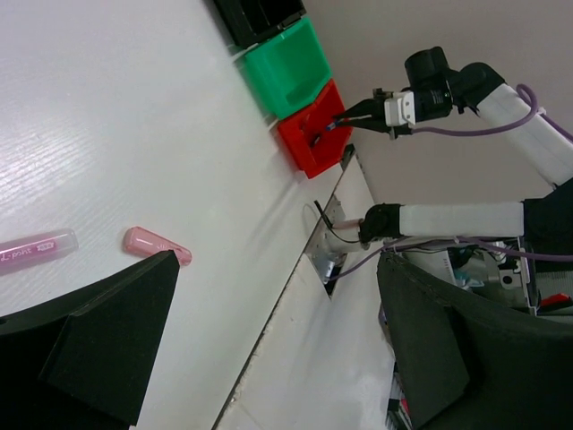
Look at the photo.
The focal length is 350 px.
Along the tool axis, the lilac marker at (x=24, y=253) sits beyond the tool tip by 8 centimetres.
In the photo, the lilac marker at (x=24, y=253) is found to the left of the gripper.
